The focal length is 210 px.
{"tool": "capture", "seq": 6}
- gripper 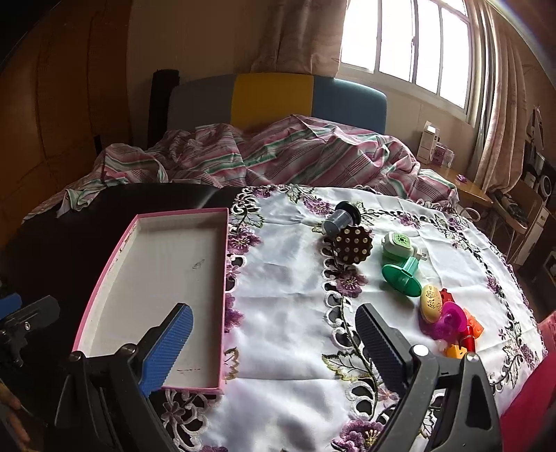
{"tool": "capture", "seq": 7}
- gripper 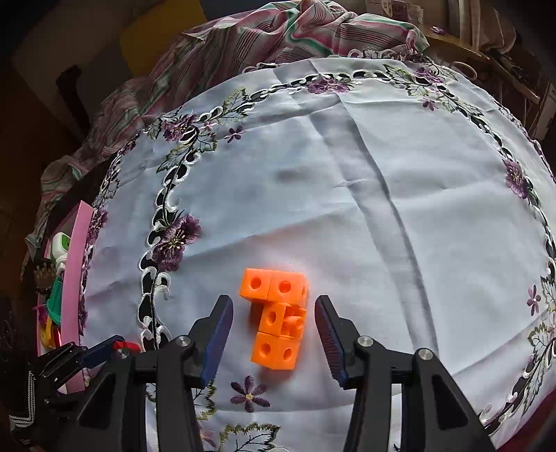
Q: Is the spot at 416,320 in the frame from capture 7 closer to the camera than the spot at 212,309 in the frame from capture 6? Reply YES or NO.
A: YES
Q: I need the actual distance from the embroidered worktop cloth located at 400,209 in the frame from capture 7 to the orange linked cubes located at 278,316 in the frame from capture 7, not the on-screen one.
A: About 12.3 centimeters
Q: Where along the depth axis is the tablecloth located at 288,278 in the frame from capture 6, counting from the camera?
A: About 30.2 centimeters
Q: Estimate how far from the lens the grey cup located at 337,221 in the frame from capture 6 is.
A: About 35.9 centimeters
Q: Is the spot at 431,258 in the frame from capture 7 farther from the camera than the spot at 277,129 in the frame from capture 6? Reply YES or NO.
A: NO
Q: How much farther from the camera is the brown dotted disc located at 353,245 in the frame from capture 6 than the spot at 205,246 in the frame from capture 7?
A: 14.2 centimeters
